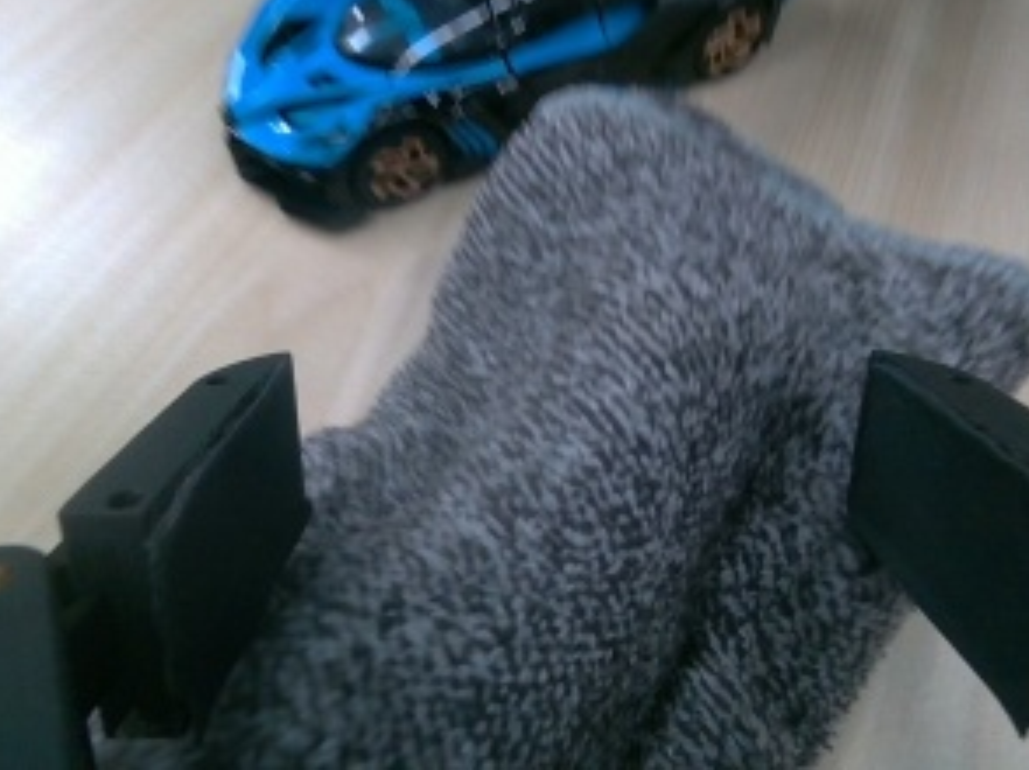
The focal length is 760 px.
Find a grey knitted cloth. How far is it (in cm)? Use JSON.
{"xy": [586, 596], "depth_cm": 8.5}
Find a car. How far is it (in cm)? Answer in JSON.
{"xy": [411, 43], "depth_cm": 17.3}
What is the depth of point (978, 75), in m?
0.19
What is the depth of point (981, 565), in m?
0.07
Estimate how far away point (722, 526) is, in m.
0.09
